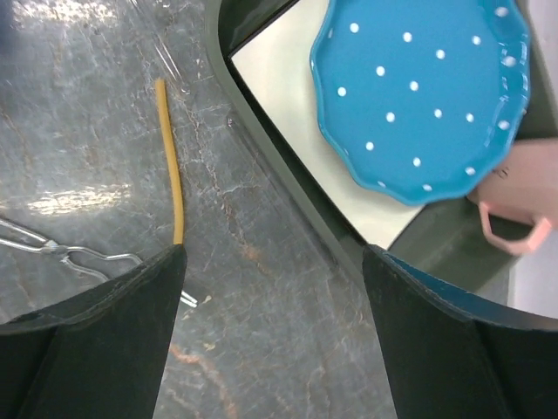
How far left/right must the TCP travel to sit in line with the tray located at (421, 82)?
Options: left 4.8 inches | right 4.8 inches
right 4.8 inches
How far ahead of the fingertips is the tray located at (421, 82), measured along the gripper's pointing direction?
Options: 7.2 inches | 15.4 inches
7.2 inches
